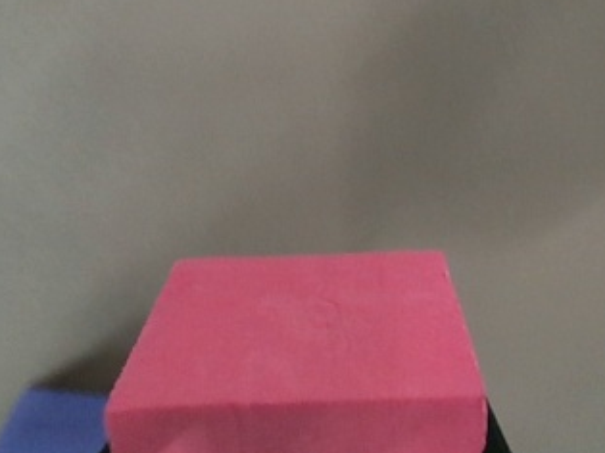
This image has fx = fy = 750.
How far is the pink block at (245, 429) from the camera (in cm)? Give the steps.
Physical size ≈ 5.9 cm
Edge pixels: (108, 429), (484, 429)
Size in pixels = 484 - 108 = 376 px
Distance = focal length · physical size / size in pixels = 750 · 5.9 / 376 = 11.8 cm
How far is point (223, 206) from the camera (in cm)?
24.6
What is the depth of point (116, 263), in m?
0.249
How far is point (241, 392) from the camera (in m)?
0.118
